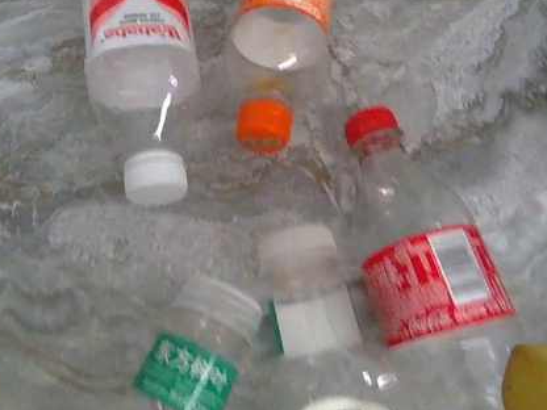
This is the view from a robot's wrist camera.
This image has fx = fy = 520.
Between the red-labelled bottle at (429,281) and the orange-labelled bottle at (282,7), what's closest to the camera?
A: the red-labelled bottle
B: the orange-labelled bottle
A
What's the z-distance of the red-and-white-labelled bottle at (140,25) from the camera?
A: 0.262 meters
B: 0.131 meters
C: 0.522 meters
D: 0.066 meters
A
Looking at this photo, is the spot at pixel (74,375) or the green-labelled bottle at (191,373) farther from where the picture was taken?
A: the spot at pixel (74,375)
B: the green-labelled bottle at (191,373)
A
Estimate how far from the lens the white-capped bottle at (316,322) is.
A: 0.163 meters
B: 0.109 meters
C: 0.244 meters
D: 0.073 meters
C
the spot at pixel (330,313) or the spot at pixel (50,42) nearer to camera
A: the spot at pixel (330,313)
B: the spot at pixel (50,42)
A
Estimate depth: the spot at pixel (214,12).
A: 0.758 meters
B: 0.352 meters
B
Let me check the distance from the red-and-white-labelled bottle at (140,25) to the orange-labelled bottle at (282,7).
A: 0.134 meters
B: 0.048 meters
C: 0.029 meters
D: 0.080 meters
D
